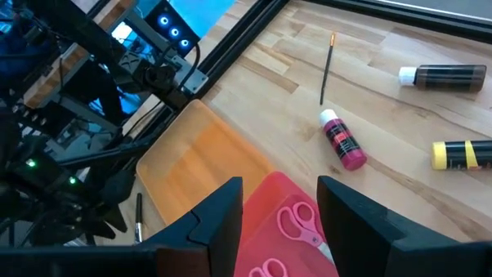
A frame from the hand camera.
In the camera's view, shifting the gripper which way, left or right, would widen the sideways gap to the pink paint bottle @ <353, 158>?
left

Suppose I flip the picture like a mirror. Where does the pink paint bottle @ <353, 158> land relative to the yellow bottle @ <489, 154>: right or left?
right

In photo terms, if a rope tied to the yellow bottle @ <489, 154> is pulled rightwards, does the yellow bottle @ <489, 154> move away from the centre or toward the centre?
away from the centre

